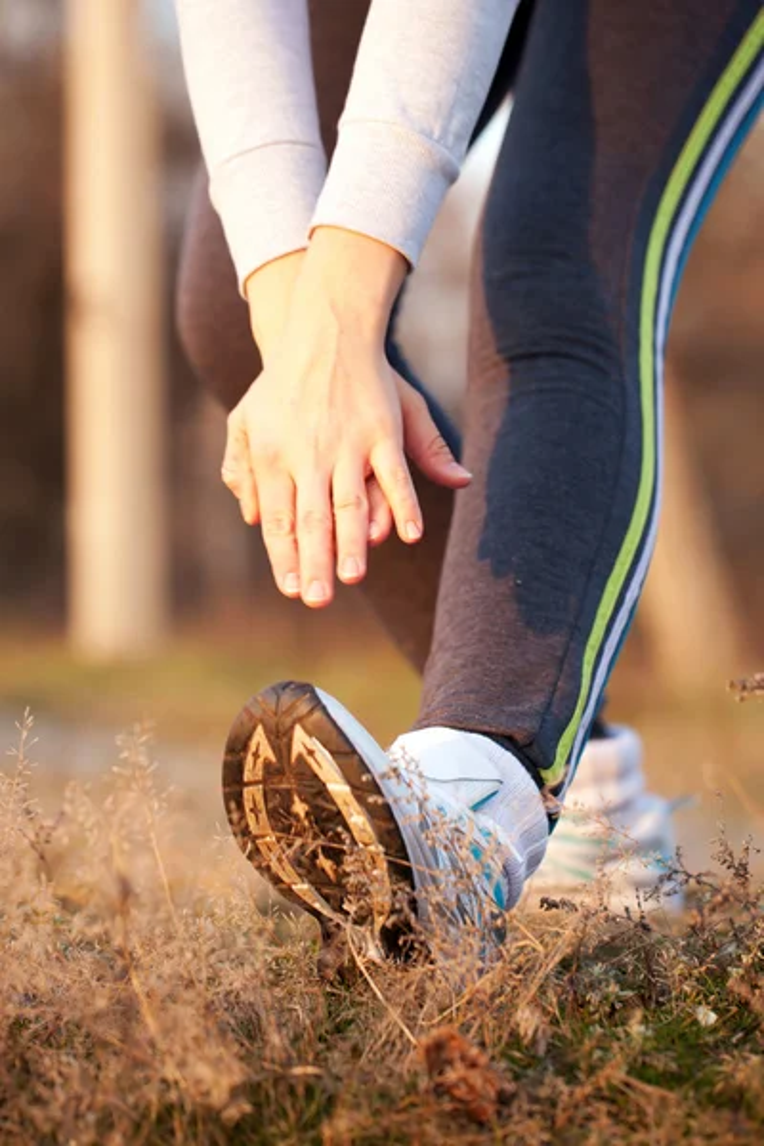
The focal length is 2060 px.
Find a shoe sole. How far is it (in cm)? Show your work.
Pixel: (316, 810)
Edges: (258, 694), (388, 948)
Size in the image = √((388 - 258)² + (948 - 694)²) = 285 px
Physical size ≈ 14.2 cm
Distance = focal length · physical size / size in the image = 2060 · 14.2 / 285 = 102.6 cm
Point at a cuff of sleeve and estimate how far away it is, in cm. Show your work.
Pixel: (268, 201)
Edges: (239, 289), (297, 144)
Size in the image = √((297 - 239)² + (289 - 144)²) = 156 px
Physical size ≈ 8.9 cm
Distance = focal length · physical size / size in the image = 2060 · 8.9 / 156 = 117.5 cm
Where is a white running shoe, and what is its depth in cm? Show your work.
Pixel: (381, 820)
Edges: (228, 755), (522, 881)
Size in the image = √((522 - 228)² + (881 - 755)²) = 320 px
Physical size ≈ 16.0 cm
Distance = focal length · physical size / size in the image = 2060 · 16.0 / 320 = 103.0 cm
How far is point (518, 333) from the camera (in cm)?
127.2
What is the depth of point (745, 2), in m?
1.321
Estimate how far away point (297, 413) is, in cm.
108.3
